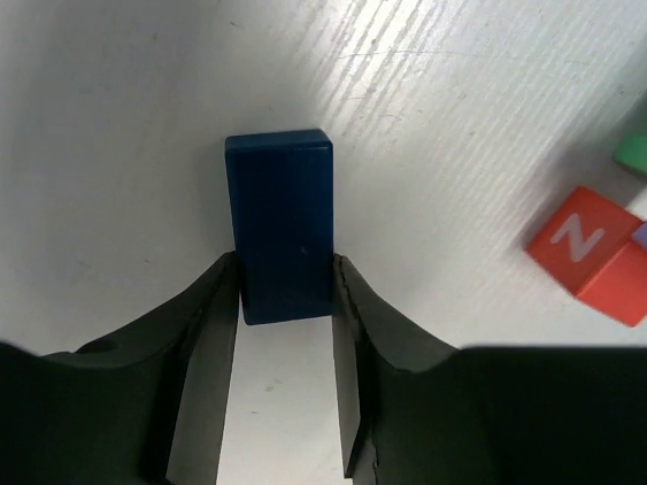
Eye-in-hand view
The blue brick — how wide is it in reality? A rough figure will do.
around 3 cm
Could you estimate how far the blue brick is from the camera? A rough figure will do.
around 12 cm
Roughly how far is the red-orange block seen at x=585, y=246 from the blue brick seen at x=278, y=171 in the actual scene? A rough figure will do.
around 10 cm
